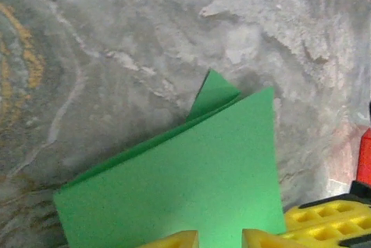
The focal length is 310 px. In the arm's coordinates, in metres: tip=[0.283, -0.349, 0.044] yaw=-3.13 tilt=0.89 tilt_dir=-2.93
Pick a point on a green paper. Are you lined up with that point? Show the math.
Green paper: at (187, 185)
Where the gripper would land if lowered straight down: (172, 221)
Gap right in the picture ≈ 0.008 m
Gap up in the picture ≈ 0.011 m
Picture right, in the arm's axes = (cos(yaw), sin(yaw)) = (cos(-3.13), sin(-3.13)) = (-1.000, -0.012)
Picture up, in the arm's axes = (-sin(yaw), cos(yaw)) = (0.012, -1.000)
Move = gap right × picture right + gap up × picture up = 0.008 × (-1.000, -0.012) + 0.011 × (0.012, -1.000) = (-0.008, -0.011) m
Goal = tip + move = (0.283, -0.349) + (-0.008, -0.011) = (0.275, -0.360) m
Length of the move = √((-0.008)² + (-0.011)²) = 0.014 m
Lined up (within 0.02 m)? 0.014 < 0.02, so yes
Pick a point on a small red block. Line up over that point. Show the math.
Small red block: at (370, 166)
Where the gripper would land if lowered straight down: (172, 221)
Gap right in the picture ≈ 0.255 m
Gap up in the picture ≈ -0.062 m (as if seen from straight overhead; perspective puts the point's pixel above the landing spot)
Picture right, in the arm's axes = (cos(yaw), sin(yaw)) = (cos(-3.13), sin(-3.13)) = (-1.000, -0.012)
Picture up, in the arm's axes = (-sin(yaw), cos(yaw)) = (0.012, -1.000)
Move = gap right × picture right + gap up × picture up = 0.255 × (-1.000, -0.012) + (-0.062) × (0.012, -1.000) = (-0.256, 0.059) m
Goal = tip + move = (0.283, -0.349) + (-0.256, 0.059) = (0.027, -0.290) m
Length of the move = √((-0.256)² + 0.059²) = 0.263 m
Lined up to begin with (within 0.02 m)? 0.263 ≥ 0.02, so no
